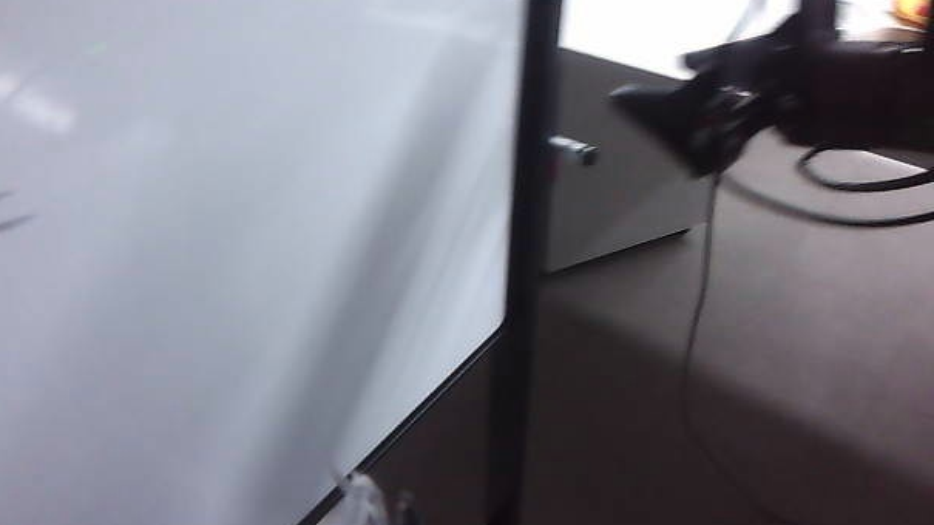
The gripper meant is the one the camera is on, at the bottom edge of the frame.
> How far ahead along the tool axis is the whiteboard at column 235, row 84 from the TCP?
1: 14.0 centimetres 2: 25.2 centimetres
2
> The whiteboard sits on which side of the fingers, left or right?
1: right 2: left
2
